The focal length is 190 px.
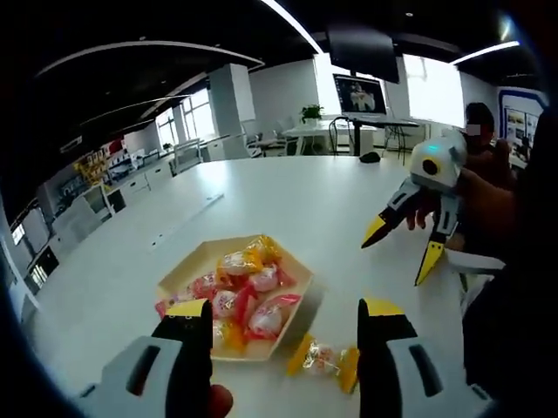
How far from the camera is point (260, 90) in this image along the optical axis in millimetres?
3921

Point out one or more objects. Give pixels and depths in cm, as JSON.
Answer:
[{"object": "table", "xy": [288, 200], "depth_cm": 44.7}]

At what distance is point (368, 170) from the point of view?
0.569 metres

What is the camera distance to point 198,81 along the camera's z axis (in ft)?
11.729

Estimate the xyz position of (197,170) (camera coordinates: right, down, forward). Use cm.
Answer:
(-50.5, -24.3, 96.1)

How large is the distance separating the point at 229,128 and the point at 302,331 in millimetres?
4242

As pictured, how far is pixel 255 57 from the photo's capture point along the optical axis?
10.302 ft

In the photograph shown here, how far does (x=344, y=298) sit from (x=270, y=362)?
0.116 m

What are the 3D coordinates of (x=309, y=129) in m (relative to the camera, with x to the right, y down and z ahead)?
(0.307, -1.056, 2.164)

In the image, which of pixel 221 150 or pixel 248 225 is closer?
pixel 248 225

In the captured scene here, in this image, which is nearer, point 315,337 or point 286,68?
point 315,337

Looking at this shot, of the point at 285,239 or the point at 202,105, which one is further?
the point at 202,105

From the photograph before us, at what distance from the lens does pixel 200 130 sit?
4.660 meters

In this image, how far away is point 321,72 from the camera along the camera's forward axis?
3347 millimetres

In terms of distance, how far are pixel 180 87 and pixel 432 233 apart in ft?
18.541

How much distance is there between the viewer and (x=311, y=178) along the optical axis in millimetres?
564

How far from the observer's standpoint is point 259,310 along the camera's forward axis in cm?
16.7

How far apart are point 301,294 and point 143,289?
0.912ft
